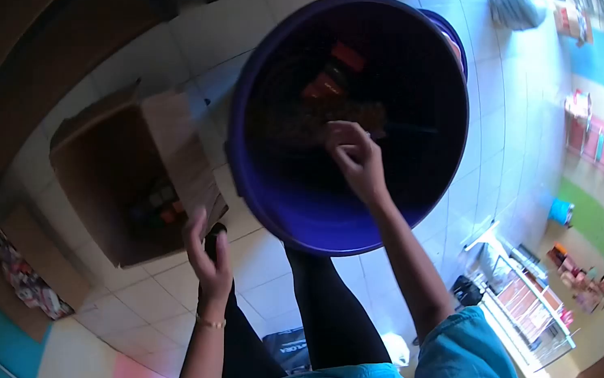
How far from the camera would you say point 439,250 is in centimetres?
144.9

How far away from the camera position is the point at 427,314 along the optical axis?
0.932 feet

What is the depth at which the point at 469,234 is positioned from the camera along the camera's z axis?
59.45 inches

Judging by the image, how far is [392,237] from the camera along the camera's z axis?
327 mm

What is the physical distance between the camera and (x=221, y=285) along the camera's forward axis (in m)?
0.33

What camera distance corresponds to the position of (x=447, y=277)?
5.540ft

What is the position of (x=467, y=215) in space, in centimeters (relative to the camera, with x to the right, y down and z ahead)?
(108.8, 16.3, 136.7)

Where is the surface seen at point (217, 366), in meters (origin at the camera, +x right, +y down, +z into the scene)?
(-0.124, 0.271, 0.294)

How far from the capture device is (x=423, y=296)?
29.3cm

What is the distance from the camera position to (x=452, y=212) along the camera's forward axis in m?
1.26

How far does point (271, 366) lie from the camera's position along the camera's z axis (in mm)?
492

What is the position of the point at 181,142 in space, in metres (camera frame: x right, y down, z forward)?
(-0.250, -0.098, 0.472)
